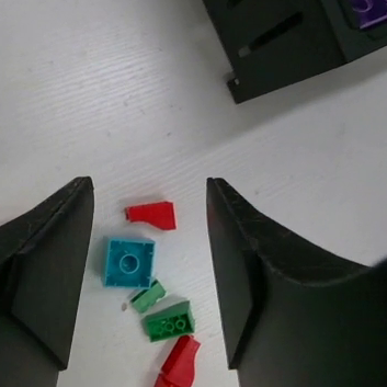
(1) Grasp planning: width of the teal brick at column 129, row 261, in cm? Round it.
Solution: 3 centimetres
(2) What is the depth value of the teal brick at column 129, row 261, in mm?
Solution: 287 millimetres
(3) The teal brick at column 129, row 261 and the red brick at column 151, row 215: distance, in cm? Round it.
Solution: 3 centimetres
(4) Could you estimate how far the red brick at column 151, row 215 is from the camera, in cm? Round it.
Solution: 30 centimetres
